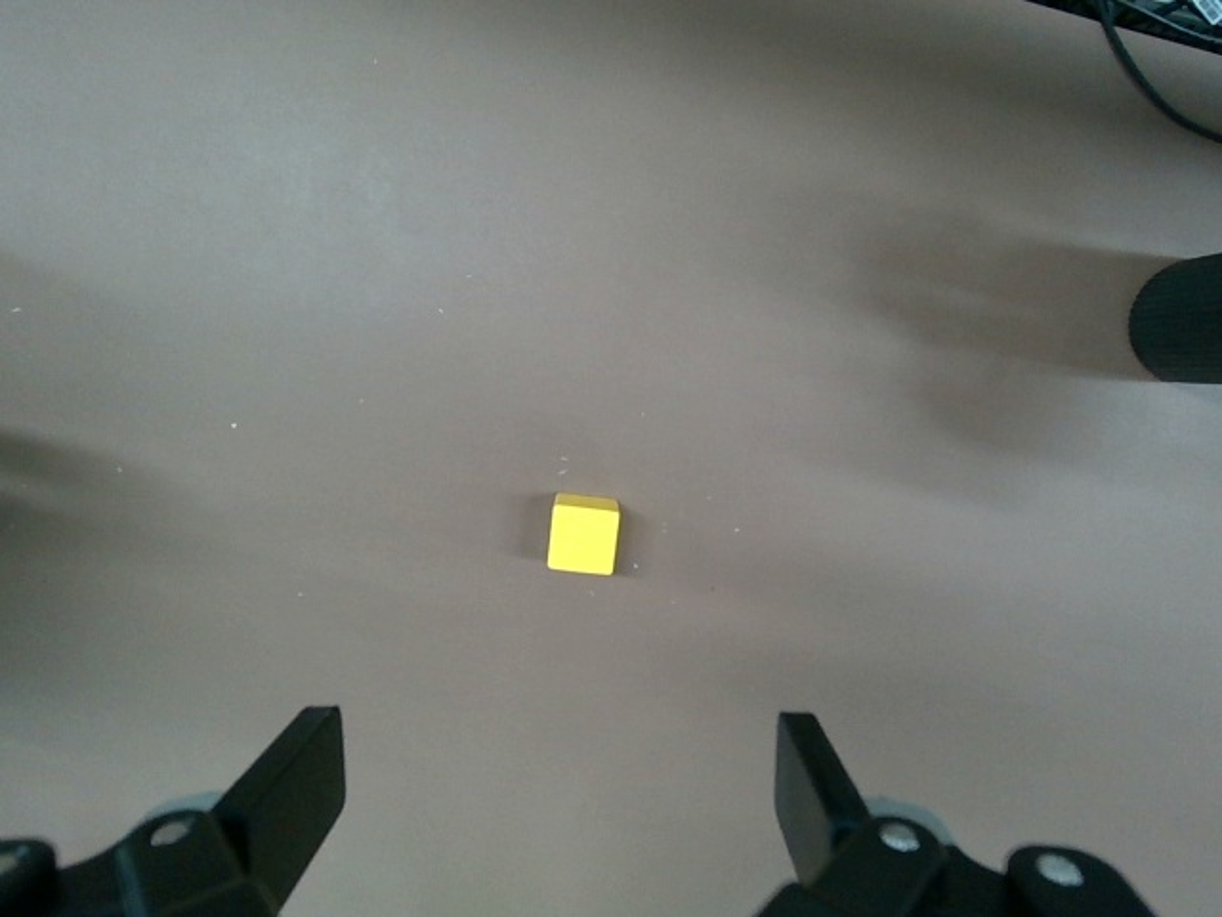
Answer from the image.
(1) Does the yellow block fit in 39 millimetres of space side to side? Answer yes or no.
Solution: no
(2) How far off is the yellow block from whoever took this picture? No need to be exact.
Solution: 548 millimetres
